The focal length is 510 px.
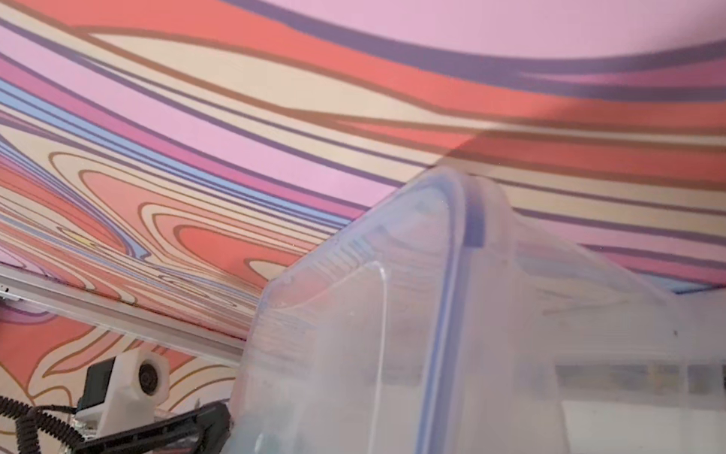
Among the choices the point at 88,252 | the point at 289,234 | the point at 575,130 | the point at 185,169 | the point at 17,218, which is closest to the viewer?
the point at 575,130

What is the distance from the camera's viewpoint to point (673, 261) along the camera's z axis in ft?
0.58

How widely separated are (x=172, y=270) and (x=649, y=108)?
0.40 meters

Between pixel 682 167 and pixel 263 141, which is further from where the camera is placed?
pixel 263 141

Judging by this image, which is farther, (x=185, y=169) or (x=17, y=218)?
(x=17, y=218)

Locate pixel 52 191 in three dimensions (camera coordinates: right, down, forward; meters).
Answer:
(-0.203, -0.022, 0.318)

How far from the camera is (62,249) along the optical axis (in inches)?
19.24

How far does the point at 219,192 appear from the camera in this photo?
24.3cm

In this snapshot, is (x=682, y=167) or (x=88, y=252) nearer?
(x=682, y=167)

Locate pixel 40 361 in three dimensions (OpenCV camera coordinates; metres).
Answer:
(-0.433, 0.166, 0.664)

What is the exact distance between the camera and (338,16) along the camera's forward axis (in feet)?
0.38

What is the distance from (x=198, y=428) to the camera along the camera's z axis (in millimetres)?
265

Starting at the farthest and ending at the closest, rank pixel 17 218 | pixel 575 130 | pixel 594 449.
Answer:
pixel 17 218, pixel 594 449, pixel 575 130

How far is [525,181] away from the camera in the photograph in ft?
0.53

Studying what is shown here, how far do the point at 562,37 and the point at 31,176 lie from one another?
0.31 meters

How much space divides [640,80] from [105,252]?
0.45 meters

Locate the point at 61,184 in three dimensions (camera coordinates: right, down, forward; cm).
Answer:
(-18.4, -2.5, 29.8)

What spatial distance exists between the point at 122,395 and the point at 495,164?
29.4cm

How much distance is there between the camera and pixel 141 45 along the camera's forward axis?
0.15 metres

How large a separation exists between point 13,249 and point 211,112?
0.52m

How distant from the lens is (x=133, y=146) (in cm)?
21.8

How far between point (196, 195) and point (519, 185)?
16.4 cm

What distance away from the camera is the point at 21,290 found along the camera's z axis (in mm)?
646
